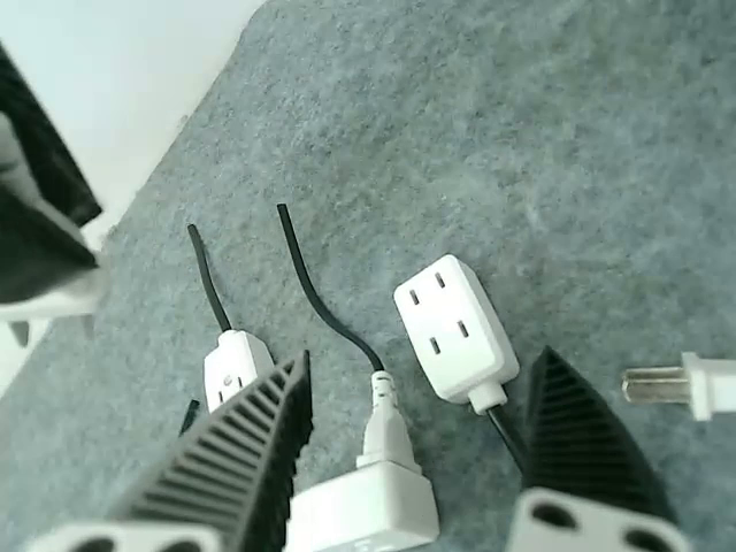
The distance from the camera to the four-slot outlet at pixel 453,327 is 18.2 cm.
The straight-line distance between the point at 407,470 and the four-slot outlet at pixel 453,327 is 5.0 cm.
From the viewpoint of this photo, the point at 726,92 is 18.4 cm away.
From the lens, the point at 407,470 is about 17.0 cm away.
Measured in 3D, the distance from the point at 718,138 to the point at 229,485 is 19.1 cm.
